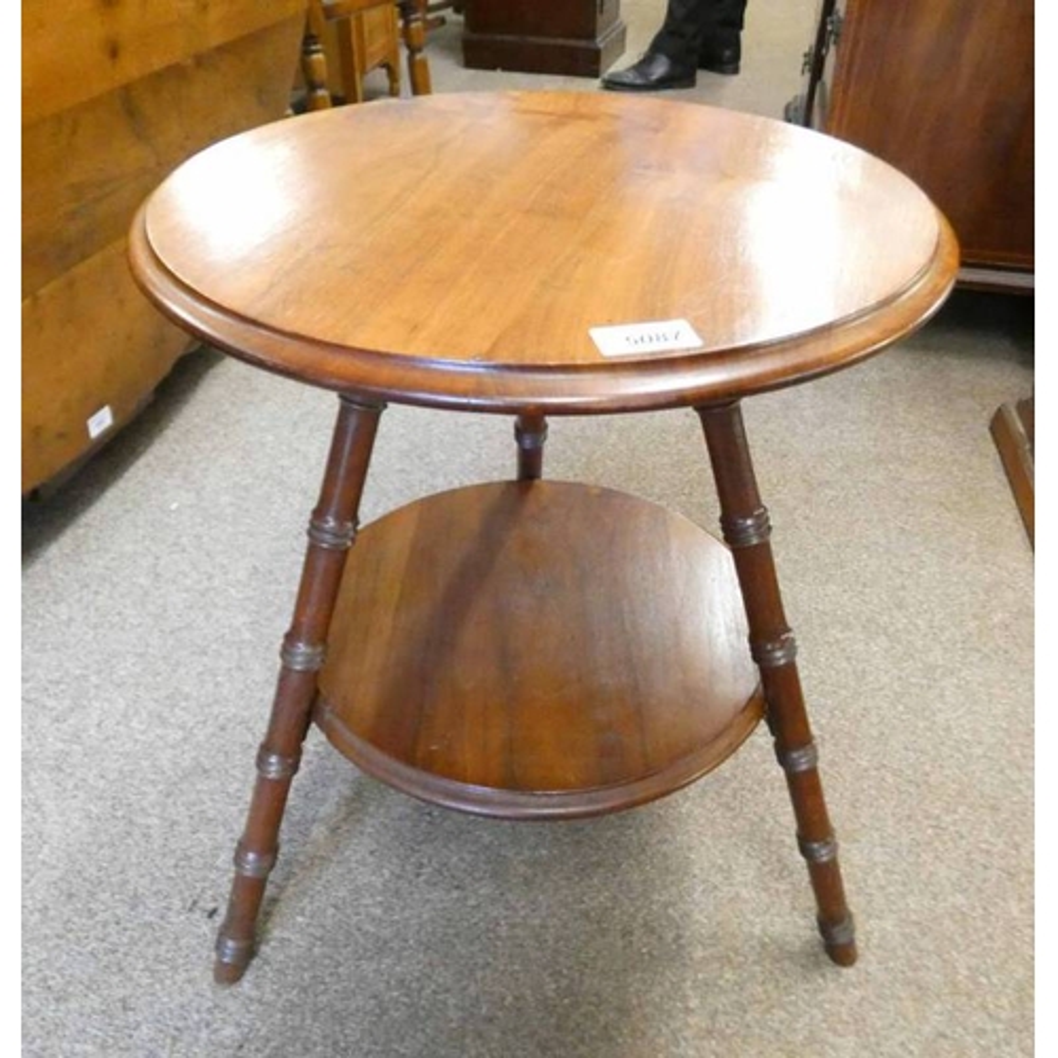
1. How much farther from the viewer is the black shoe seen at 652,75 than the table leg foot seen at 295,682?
2.52 m
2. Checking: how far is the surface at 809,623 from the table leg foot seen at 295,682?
0.79 m
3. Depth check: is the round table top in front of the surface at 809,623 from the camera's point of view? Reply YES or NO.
YES
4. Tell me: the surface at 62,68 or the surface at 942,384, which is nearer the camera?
The surface at 62,68
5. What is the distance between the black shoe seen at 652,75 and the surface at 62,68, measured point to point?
2.34 m
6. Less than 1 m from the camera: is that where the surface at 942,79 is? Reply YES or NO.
NO
